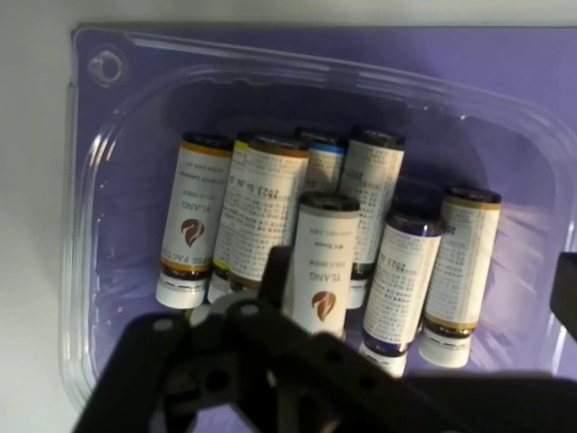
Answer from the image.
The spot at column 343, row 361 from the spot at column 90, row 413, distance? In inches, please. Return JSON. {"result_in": 1.7}
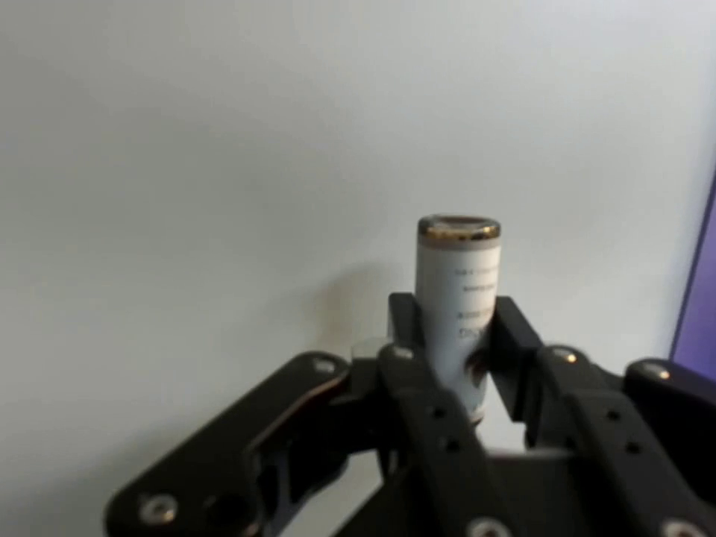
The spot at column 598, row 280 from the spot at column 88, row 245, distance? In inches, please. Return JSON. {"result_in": 7.2}
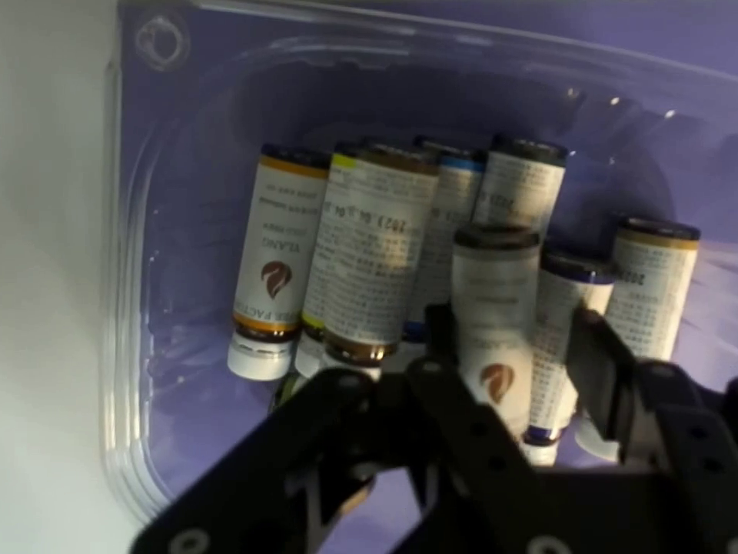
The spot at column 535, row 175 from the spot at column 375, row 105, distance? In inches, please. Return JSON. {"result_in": 2.4}
